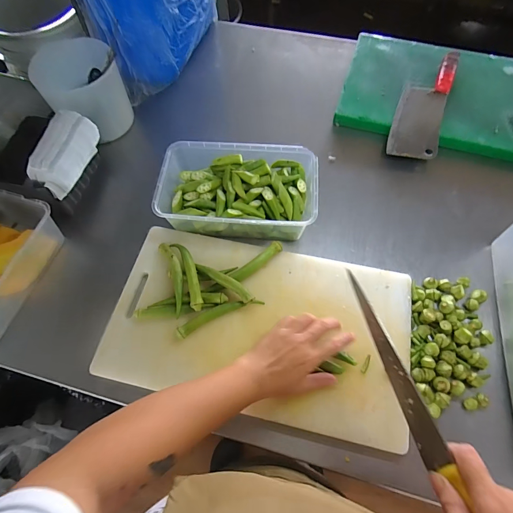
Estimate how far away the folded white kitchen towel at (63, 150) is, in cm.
54.2
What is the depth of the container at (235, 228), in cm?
55.0
